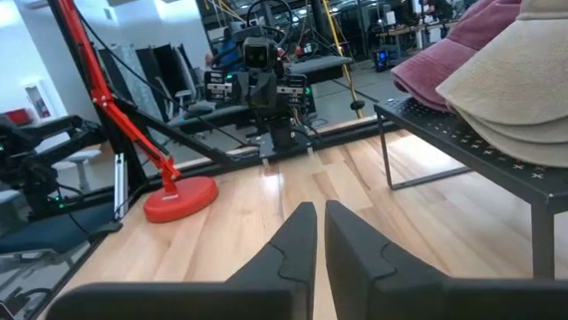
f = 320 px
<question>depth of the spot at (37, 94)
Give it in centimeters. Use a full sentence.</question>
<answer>In this image, the depth of the spot at (37, 94) is roughly 444.6 cm.</answer>
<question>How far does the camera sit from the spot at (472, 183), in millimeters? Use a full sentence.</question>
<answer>The spot at (472, 183) appears at a camera distance of 462 mm.</answer>
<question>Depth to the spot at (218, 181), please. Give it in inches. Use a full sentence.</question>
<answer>Measured from the camera, the spot at (218, 181) is 28.9 in away.</answer>
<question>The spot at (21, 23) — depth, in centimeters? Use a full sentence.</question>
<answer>The spot at (21, 23) has a depth from the camera of 418.1 cm.</answer>
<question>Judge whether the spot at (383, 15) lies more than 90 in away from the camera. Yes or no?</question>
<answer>yes</answer>
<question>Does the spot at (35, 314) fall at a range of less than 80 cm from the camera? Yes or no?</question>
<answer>yes</answer>
